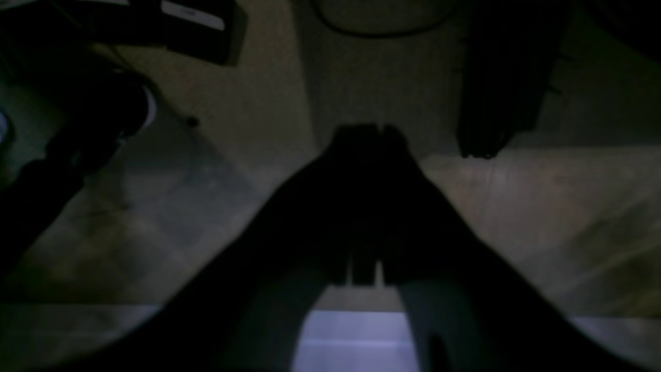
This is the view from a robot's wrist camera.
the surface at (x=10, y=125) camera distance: 83.6 cm
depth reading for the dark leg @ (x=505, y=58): 55.6 cm
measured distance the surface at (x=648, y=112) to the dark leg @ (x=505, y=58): 30.5 cm
